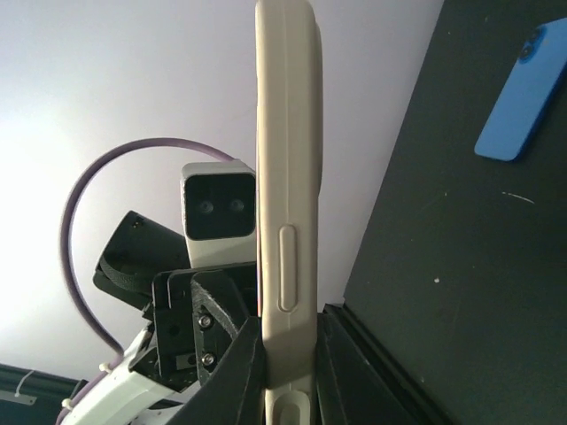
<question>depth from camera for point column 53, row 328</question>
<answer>65 cm</answer>
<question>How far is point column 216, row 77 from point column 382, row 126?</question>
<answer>34 cm</answer>
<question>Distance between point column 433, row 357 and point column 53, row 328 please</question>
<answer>66 cm</answer>
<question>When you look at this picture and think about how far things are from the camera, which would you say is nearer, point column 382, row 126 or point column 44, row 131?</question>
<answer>point column 44, row 131</answer>
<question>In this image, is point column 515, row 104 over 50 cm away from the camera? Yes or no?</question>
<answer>no</answer>
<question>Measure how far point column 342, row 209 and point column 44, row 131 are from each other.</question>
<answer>57 cm</answer>
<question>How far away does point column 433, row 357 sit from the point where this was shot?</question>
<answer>38 cm</answer>
